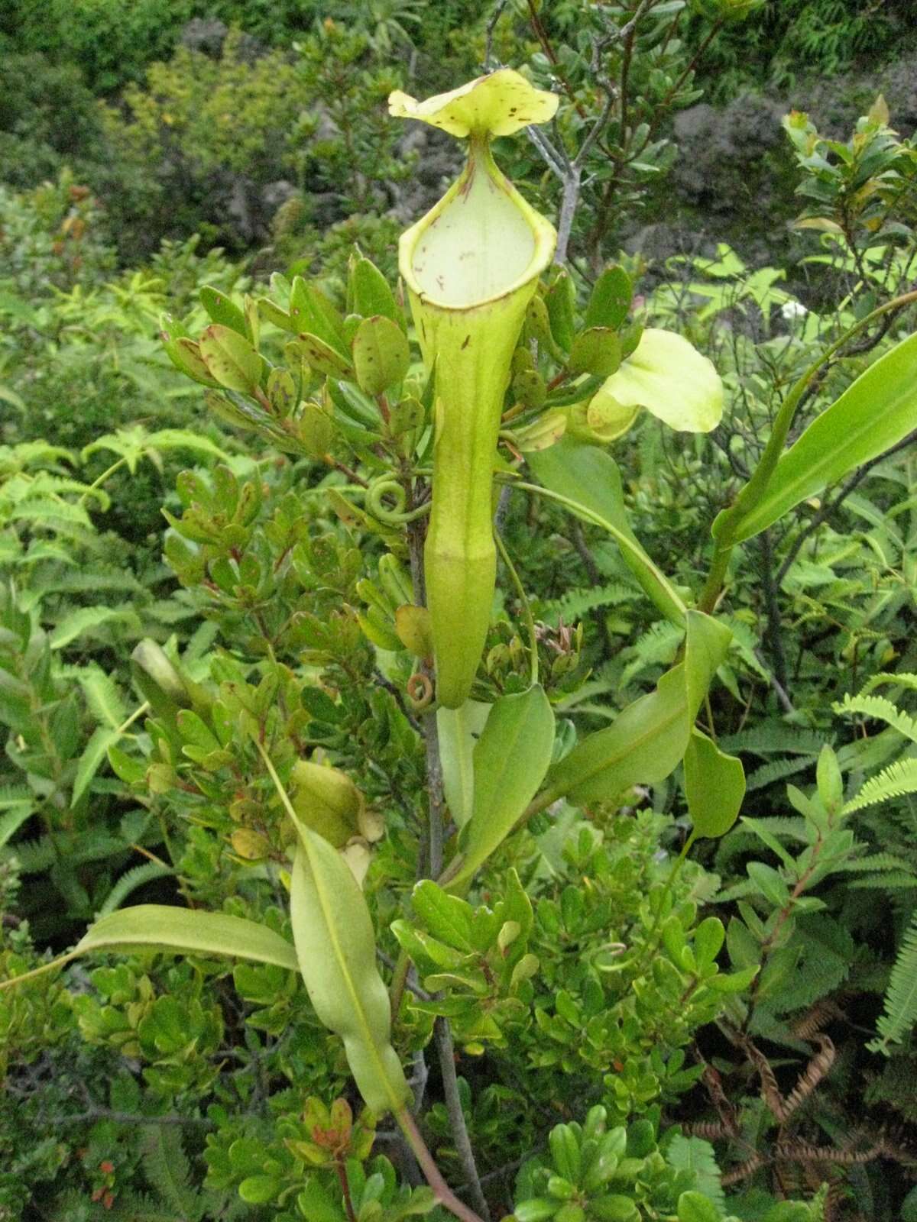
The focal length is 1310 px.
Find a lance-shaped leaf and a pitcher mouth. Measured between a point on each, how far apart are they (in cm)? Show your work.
Lance-shaped leaf: at (344, 969), depth ≈ 41.9 cm
Pitcher mouth: at (476, 240), depth ≈ 39.9 cm
Gap in the image plane ≈ 23.2 cm
Depth gap = 41.9 - 39.9 = 2.0 cm
Distance = sqrt(gap in the image plane^2 + depth gap^2) = sqrt(23.2^2 + 2.0^2) = 23.3 cm
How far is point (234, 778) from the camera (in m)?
0.485
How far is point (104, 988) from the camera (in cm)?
53.8
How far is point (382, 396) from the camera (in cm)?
39.0
